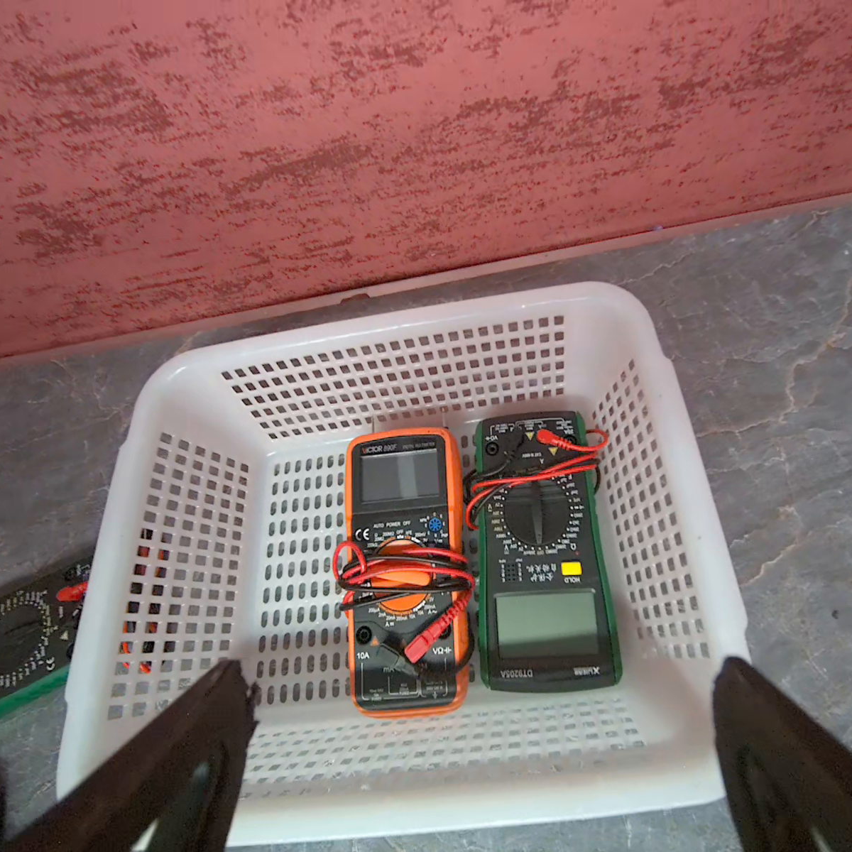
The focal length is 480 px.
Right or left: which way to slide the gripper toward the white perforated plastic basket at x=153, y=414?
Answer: left
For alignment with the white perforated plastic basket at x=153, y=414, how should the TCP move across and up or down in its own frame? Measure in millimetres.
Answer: left 223 mm; down 58 mm
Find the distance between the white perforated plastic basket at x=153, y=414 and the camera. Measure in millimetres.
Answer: 331 mm
